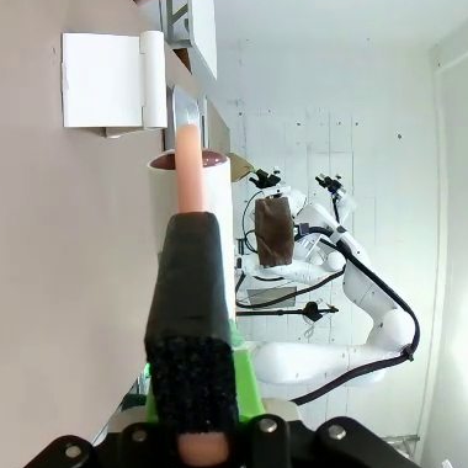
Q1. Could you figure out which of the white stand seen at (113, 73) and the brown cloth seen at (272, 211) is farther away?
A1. The brown cloth is the farther one.

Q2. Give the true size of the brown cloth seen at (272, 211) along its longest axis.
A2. It comes to about 15.1 centimetres.

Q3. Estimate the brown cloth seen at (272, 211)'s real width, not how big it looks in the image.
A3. Around 8.5 centimetres, I'd say.

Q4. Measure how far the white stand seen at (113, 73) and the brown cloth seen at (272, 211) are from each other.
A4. My estimate is 60.6 centimetres.

